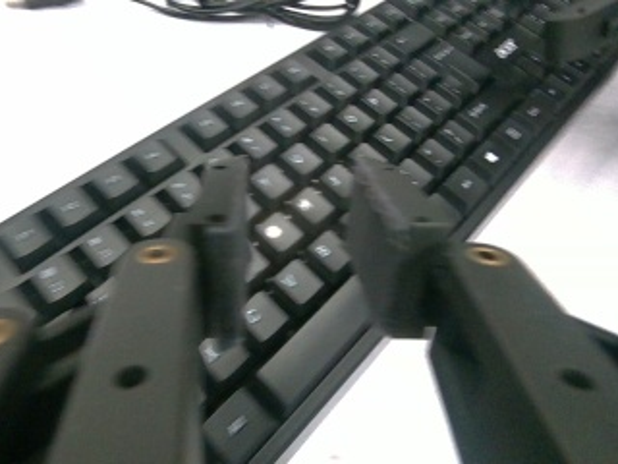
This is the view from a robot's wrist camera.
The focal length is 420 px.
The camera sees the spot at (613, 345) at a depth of 2.7 in.
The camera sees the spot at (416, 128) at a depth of 8.0 in.
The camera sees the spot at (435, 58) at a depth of 9.2 in.
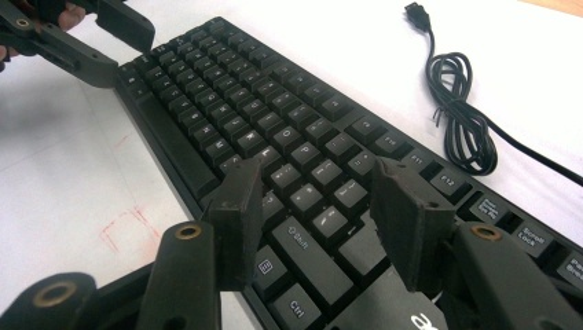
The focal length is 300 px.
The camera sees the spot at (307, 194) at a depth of 6.3 in.
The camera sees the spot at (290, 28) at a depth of 12.2 in.
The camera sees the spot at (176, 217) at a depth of 7.4 in.
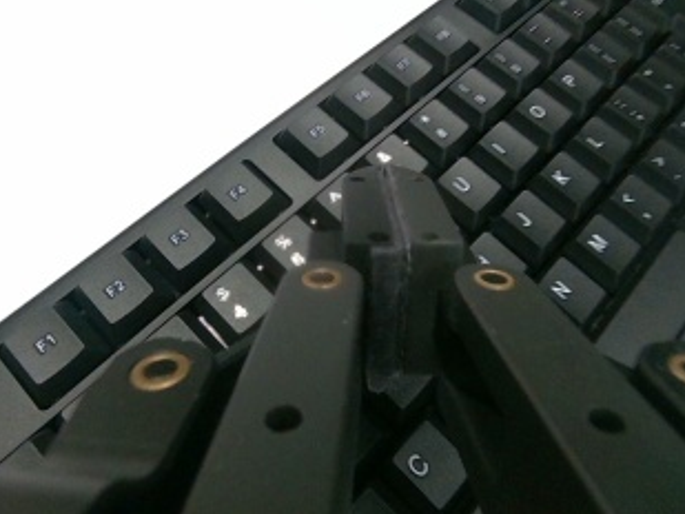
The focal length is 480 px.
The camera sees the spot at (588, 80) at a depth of 5.9 in.
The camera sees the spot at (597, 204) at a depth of 5.4 in.
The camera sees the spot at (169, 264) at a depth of 4.6 in.
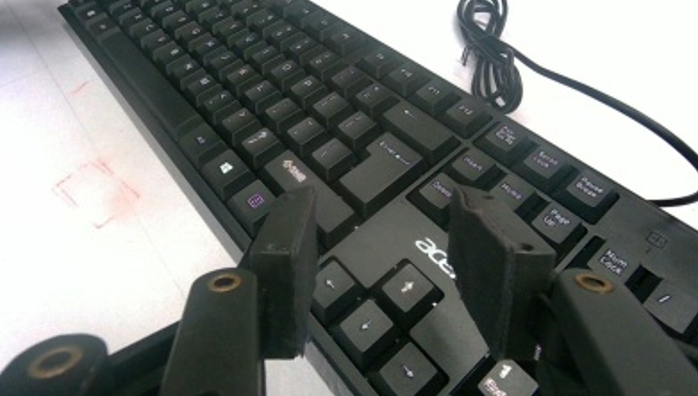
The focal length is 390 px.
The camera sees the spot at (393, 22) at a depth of 10.3 in.
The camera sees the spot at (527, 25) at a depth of 9.9 in.
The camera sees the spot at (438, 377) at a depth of 4.7 in.
